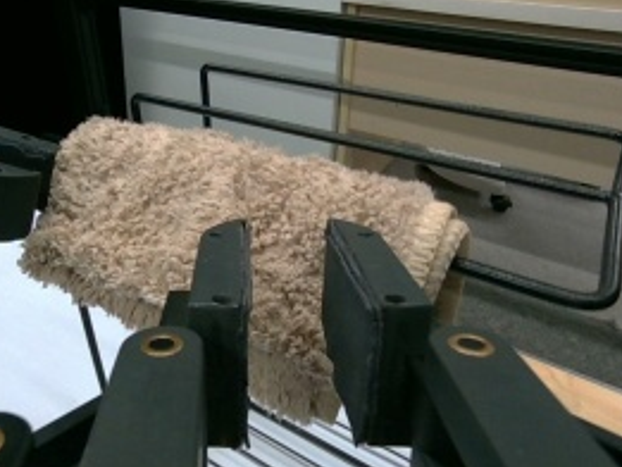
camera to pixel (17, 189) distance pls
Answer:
Around 5.5in
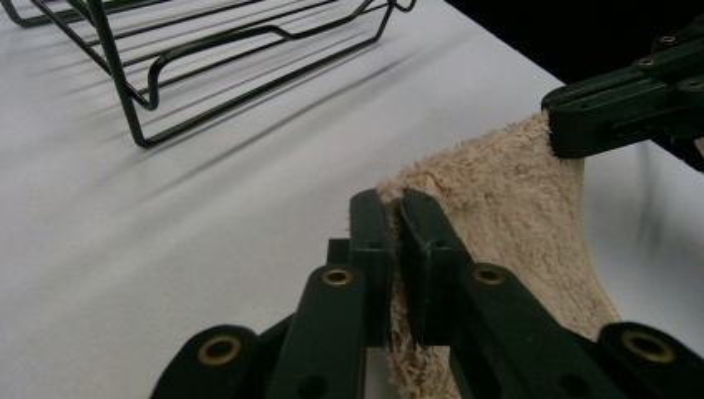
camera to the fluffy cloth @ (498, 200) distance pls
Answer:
Around 5.4in
